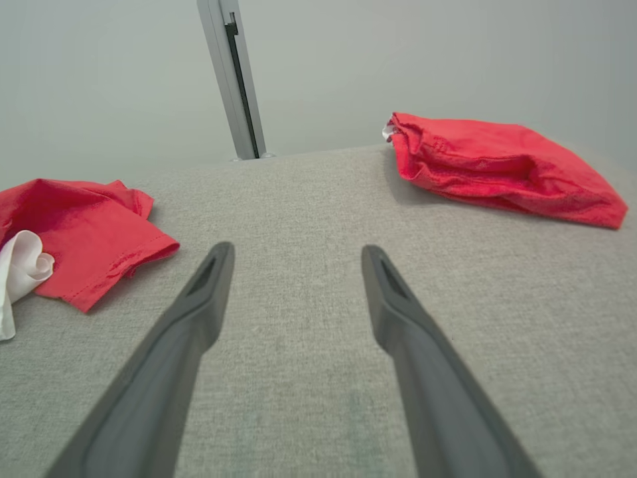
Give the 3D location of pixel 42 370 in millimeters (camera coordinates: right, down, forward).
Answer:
(-155, 74, 169)

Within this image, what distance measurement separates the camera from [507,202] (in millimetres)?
248

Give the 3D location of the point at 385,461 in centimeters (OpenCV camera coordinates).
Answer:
(2.7, 9.0, 13.1)

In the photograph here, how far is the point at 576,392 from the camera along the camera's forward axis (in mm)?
147

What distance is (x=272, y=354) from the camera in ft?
0.554

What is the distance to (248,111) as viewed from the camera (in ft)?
2.044

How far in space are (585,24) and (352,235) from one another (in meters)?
0.637

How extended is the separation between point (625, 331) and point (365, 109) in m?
0.547

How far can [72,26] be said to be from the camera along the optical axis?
50.7cm

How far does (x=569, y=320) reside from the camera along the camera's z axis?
0.572 ft

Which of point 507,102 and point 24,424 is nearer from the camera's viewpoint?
point 24,424

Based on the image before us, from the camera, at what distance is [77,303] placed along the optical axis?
19.4 centimetres

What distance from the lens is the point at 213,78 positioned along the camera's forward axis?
57.0cm

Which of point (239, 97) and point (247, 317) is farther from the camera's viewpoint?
point (239, 97)

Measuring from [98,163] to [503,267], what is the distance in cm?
76.8

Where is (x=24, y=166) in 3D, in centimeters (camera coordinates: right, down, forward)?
(-65.2, -16.1, 66.0)

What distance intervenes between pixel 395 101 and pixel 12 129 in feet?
2.541

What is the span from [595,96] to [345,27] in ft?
1.619

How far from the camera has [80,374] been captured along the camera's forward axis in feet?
0.546

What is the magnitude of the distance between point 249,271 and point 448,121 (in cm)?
24.9

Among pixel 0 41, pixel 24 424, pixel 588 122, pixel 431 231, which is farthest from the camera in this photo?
pixel 588 122

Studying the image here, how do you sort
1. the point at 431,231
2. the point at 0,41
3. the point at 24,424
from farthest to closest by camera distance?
the point at 0,41 > the point at 431,231 > the point at 24,424

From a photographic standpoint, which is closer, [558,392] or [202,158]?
[558,392]
